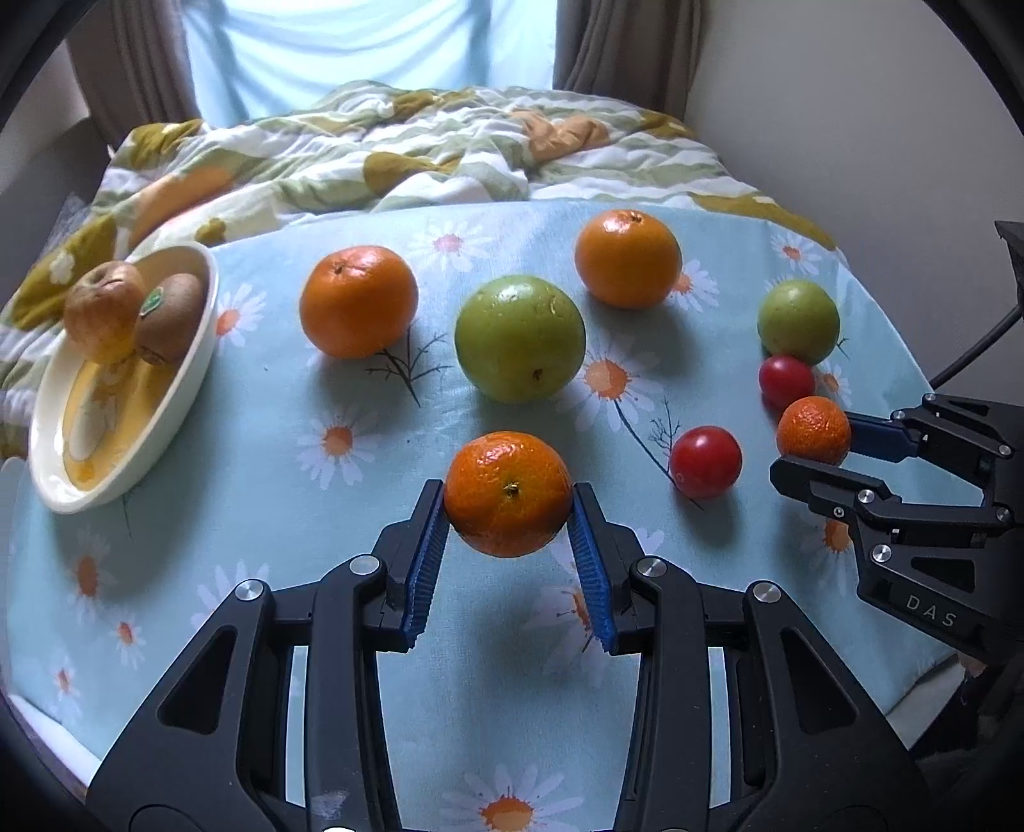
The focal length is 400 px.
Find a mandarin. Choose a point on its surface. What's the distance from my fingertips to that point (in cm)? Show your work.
Where the fingertips would meet: at (508, 494), depth ~ 13.1 cm
Mandarin: at (506, 484), depth ~ 10.0 cm
Forward = object depth - fingertip depth = 10.0 - 13.1 = -3.1 cm
Right of the fingertips ~ 0.0 cm
Down from the fingertips ~ -1.1 cm
Straight-line distance = sqrt(forward**2 + right**2 + down**2) = sqrt((-3.1)**2 + 0.0**2 + (-1.1)**2) = 3.3 cm
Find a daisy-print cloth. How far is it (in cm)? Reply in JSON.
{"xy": [296, 452], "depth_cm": 16.0}
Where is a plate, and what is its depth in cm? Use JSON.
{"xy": [172, 411], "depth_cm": 13.5}
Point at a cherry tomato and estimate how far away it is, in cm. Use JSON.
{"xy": [705, 460], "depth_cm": 14.1}
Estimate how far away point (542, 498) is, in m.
0.100
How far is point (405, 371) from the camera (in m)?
0.185
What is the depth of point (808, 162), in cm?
57.6
